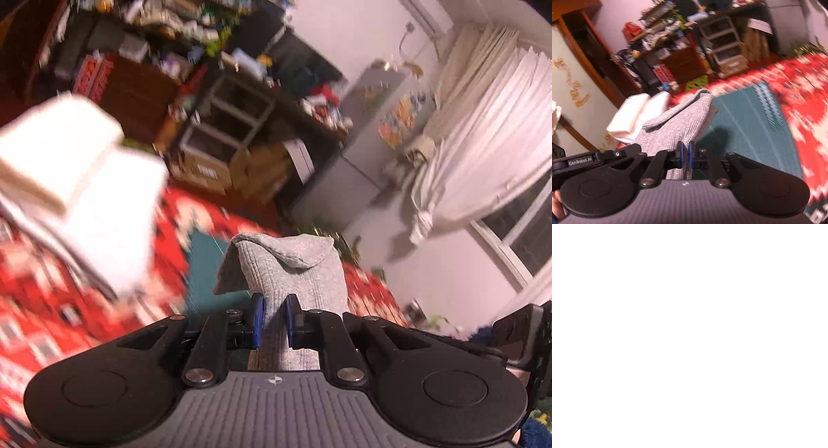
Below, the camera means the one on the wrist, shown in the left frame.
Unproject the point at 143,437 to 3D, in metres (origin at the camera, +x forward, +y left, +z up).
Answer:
(0.035, 0.027, -0.040)

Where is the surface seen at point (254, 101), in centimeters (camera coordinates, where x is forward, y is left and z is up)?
(164.5, 15.1, 99.8)

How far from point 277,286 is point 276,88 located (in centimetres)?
158.1

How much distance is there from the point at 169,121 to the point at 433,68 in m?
2.302

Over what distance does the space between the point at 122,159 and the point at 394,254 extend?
5.736 feet

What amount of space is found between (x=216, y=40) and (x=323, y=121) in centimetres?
90.3

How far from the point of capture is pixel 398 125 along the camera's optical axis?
150.0cm

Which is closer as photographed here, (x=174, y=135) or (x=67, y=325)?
(x=67, y=325)

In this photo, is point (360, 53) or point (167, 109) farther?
point (360, 53)

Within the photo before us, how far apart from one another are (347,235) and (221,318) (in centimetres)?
212.1

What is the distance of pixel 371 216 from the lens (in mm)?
1953

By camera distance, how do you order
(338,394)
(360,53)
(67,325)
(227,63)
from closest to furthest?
(338,394) → (67,325) → (227,63) → (360,53)

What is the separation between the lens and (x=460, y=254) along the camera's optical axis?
126.4 centimetres

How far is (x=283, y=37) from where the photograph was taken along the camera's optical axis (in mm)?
1403

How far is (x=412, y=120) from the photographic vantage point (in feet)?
4.855

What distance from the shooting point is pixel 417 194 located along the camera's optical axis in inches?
61.17

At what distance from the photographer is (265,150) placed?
173.8 cm

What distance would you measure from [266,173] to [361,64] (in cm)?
127.6

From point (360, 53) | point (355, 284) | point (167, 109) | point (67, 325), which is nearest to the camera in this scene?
point (67, 325)

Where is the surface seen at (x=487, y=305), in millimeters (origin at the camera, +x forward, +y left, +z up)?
(1017, -1168, -360)

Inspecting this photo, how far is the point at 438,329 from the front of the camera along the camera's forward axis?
3.977 ft

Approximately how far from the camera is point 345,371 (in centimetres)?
6.1
